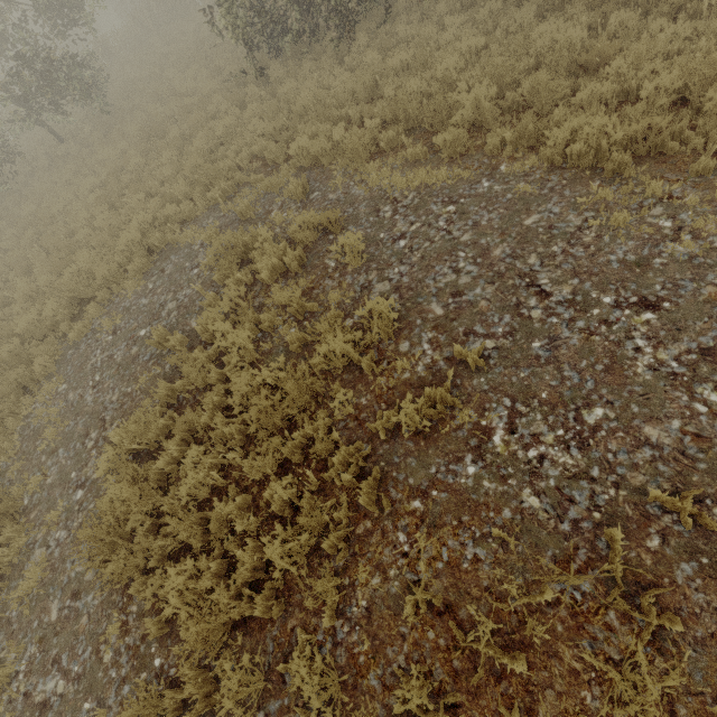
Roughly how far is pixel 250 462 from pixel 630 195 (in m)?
6.56

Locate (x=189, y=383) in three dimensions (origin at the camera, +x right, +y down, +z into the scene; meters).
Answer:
(-2.79, 0.42, 5.94)

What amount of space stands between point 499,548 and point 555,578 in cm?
58

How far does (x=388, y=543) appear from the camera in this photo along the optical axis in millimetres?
4039

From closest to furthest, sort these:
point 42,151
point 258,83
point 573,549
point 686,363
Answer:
point 573,549 < point 686,363 < point 258,83 < point 42,151

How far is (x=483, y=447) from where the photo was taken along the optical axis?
4.19 meters

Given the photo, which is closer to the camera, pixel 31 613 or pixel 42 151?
pixel 31 613

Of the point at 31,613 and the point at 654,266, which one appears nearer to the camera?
the point at 654,266

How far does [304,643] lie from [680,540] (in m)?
3.68

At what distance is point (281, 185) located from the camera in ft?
29.2

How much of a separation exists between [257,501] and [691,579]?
15.1ft

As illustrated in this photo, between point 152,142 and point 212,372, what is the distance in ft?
39.5

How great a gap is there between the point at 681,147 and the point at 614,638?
6389 millimetres

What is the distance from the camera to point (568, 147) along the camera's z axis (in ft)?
18.7

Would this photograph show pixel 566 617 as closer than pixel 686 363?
Yes

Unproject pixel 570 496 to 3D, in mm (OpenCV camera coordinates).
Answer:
(2164, 1410, 3654)

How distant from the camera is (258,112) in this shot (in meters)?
11.5

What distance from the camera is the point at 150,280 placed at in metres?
8.91

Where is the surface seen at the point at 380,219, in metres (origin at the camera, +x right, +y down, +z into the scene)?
(0.42, -2.69, 6.93)

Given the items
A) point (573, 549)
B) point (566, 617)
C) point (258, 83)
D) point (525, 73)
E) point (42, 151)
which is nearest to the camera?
point (566, 617)

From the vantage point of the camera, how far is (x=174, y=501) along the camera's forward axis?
5.09 metres

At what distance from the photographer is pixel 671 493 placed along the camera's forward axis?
339 centimetres

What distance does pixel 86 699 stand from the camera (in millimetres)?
4371
